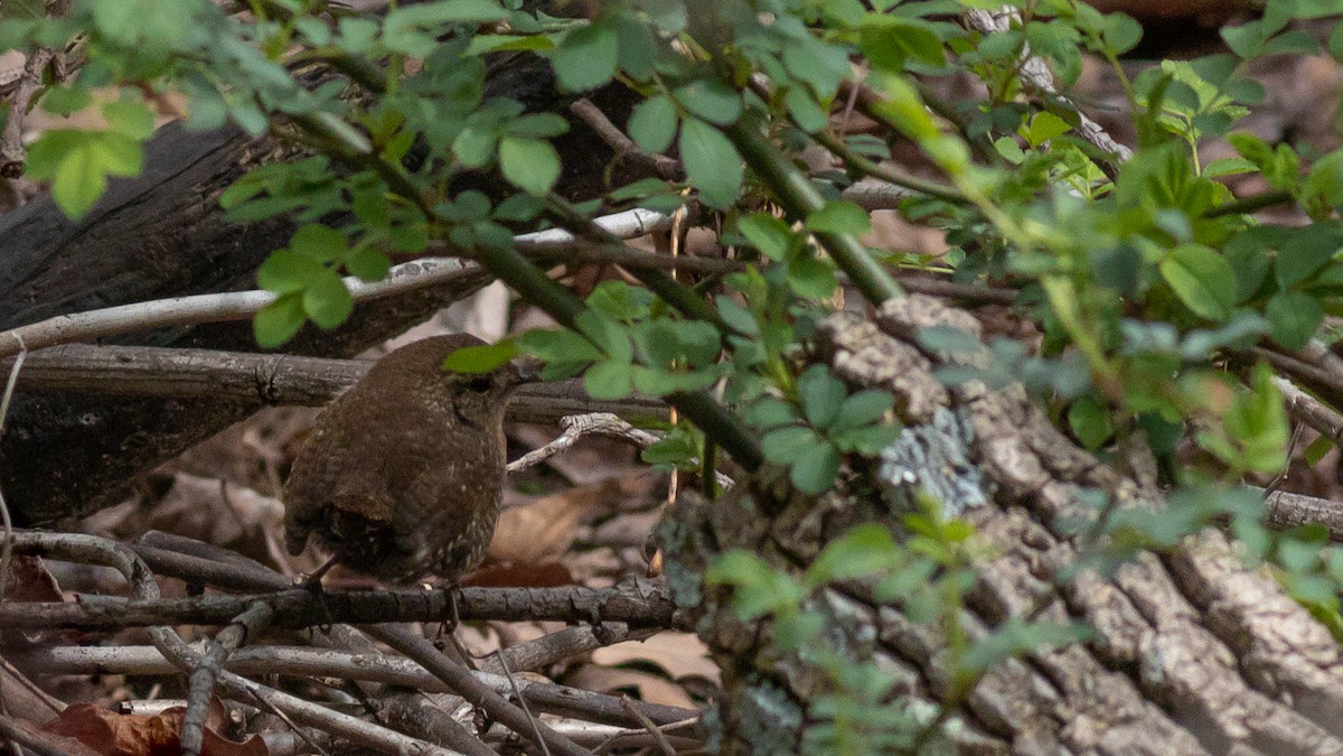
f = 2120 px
### Depth of point column 1014, row 512 from the viewer?
Approximately 46.4 centimeters.

### Give an estimate of the distance between the green vine stem at column 808, row 203 and the small brown bird at column 405, row 467.
Approximately 21.9 centimeters.

### How much further from the lens than the green vine stem at column 808, row 203 is the small brown bird at column 405, row 467?
Approximately 17.4 centimeters.

### Is the pale bare stick at column 593, row 428 less than 30 centimeters out from the lens? Yes or no?
No.

### Next: point column 166, row 5 or point column 243, row 376, which is closer to the camera?
Point column 166, row 5.

### Measure the straight-line distance from the pale bare stick at column 593, row 428 to point column 166, row 5.
Approximately 31.6 centimeters.

### Does point column 926, row 643 fall at a range of less than 20 centimeters from the camera? Yes or no?
No.

### Point column 1014, row 512 to point column 243, row 376, how far?
Approximately 33.7 centimeters.

